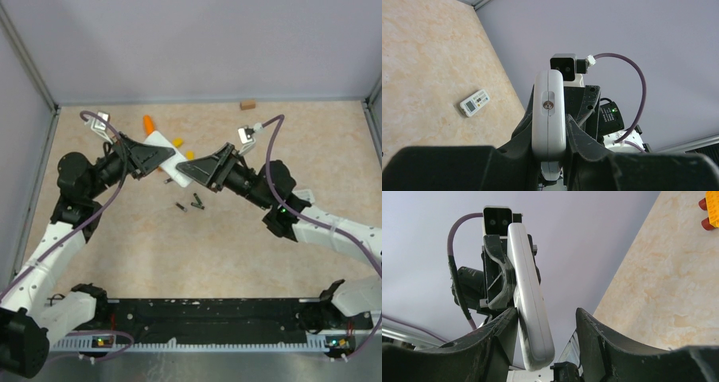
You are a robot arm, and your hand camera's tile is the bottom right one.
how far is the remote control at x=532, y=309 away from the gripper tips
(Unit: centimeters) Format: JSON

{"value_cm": 2.8}

